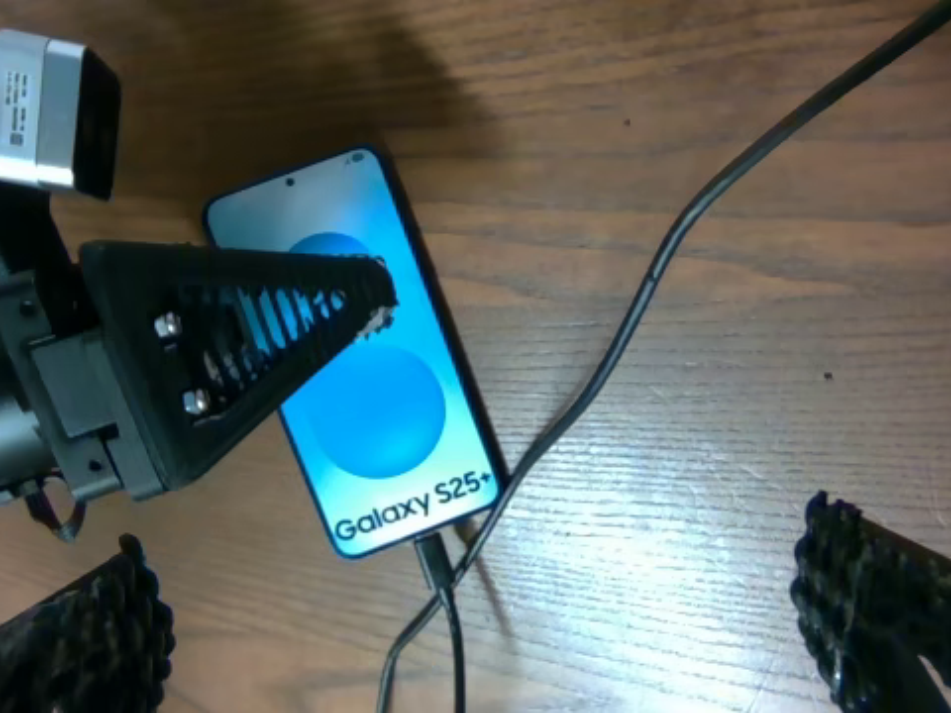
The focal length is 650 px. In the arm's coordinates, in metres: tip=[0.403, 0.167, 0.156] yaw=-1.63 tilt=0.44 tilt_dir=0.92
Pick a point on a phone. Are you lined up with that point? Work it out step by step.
Phone: at (391, 434)
Going straight down, the gripper lands at: (619, 370)
Error right in the image ≈ -0.093 m
Error up in the image ≈ -0.036 m
Image right, in the arm's axes = (cos(yaw), sin(yaw)) = (cos(-1.63), sin(-1.63)) = (-0.059, -0.998)
Image up, in the arm's axes = (-sin(yaw), cos(yaw)) = (0.998, -0.059)
Move = error right · image right + error up · image up = -0.093 · (-0.059, -0.998) + (-0.036) · (0.998, -0.059) = (-0.030, 0.095) m
New position = tip + move = (0.403, 0.167) + (-0.030, 0.095) = (0.373, 0.262) m
Distance to move = √((-0.030)² + 0.095²) = 0.100 m
Lined up (within 0.02 m)? 0.100 ≥ 0.02, so no
